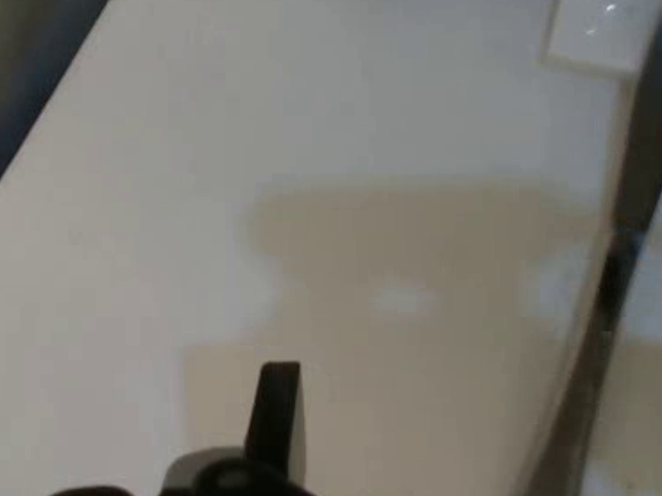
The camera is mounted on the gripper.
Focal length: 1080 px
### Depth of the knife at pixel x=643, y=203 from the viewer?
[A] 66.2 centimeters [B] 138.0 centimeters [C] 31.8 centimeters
[C] 31.8 centimeters

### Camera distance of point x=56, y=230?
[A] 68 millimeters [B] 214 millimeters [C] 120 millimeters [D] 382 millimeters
[D] 382 millimeters

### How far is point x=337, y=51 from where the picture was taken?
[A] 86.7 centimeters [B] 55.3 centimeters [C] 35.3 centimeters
[C] 35.3 centimeters

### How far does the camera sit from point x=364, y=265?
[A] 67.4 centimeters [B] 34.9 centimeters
[B] 34.9 centimeters

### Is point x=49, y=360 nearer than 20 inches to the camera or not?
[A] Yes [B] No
[A] Yes

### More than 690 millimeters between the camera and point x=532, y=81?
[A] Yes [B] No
[B] No

